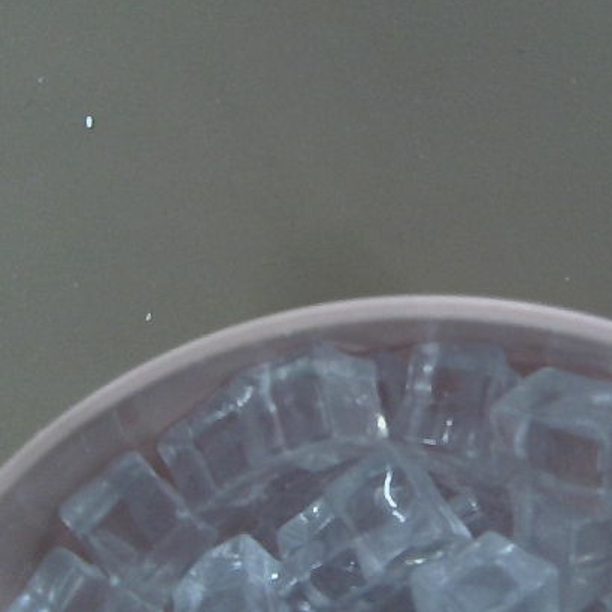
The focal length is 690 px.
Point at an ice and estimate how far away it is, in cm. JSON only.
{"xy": [487, 597], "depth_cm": 13.9}
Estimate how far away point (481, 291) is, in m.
0.203
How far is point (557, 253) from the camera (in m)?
0.199
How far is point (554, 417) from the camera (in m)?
0.136
